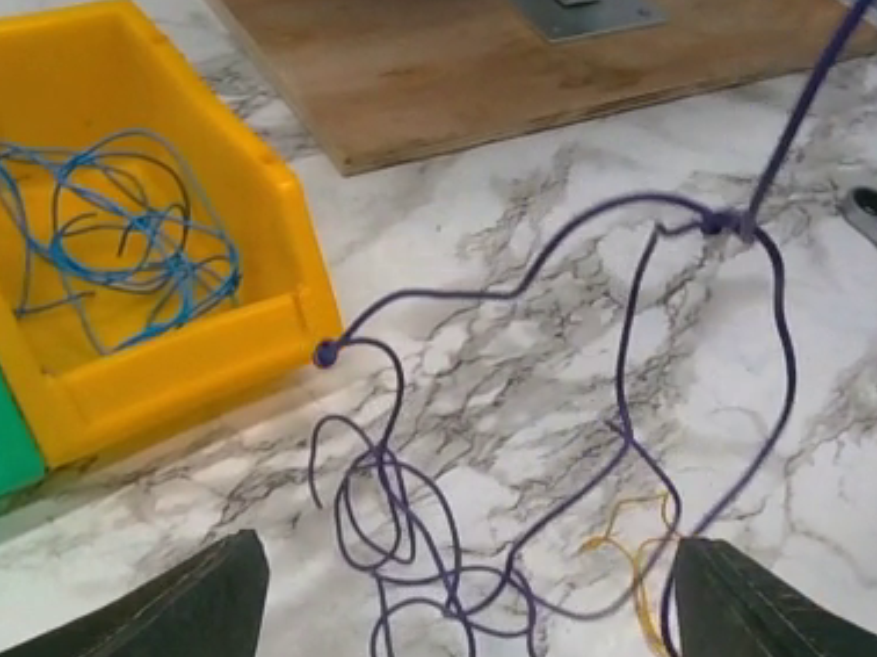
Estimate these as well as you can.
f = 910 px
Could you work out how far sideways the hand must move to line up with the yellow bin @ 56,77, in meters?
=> 0.189 meters to the left
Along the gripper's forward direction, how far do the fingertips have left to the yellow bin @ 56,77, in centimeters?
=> 28.8 centimeters
